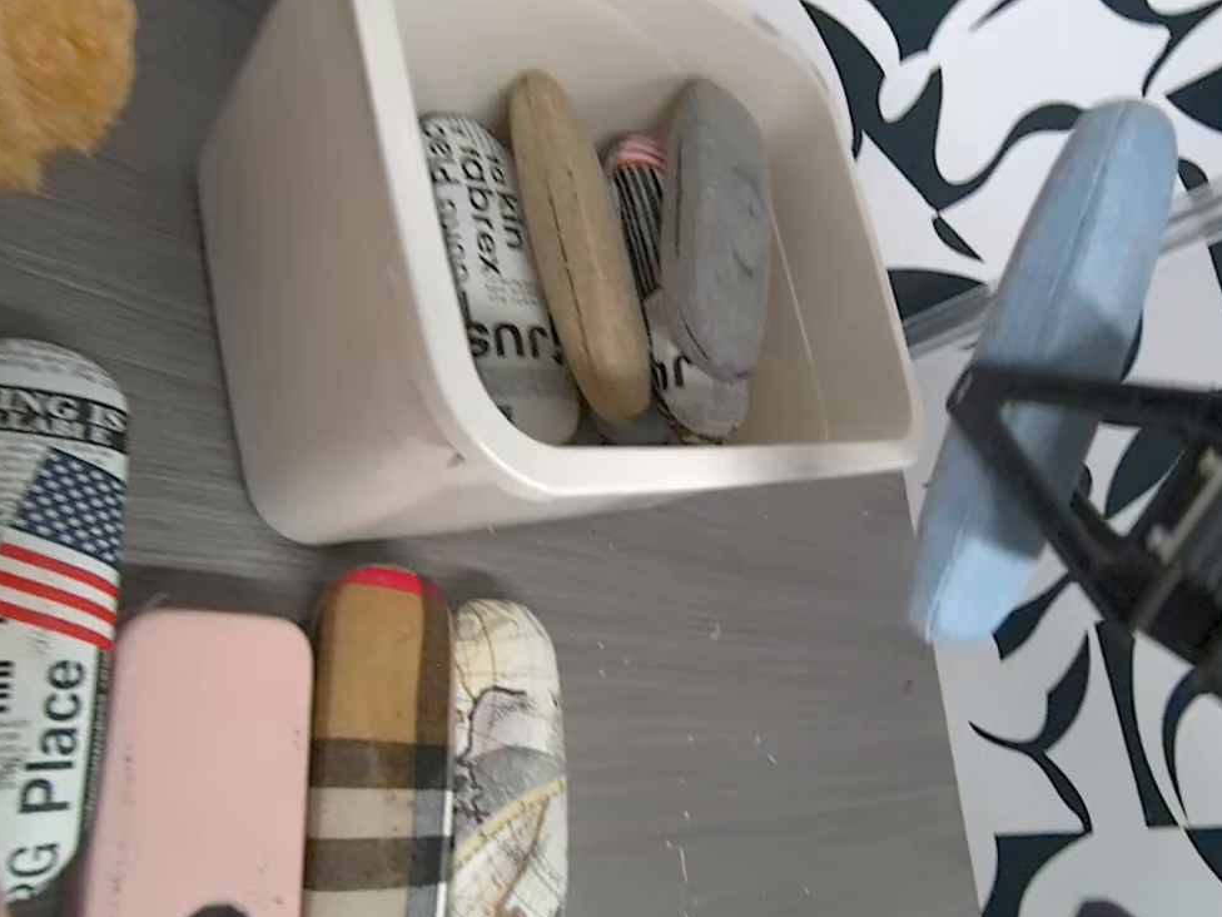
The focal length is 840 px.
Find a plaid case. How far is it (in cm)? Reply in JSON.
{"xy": [379, 737], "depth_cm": 32.0}
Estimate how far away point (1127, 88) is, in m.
0.65
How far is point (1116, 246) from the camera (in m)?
0.24
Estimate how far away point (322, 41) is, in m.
0.26
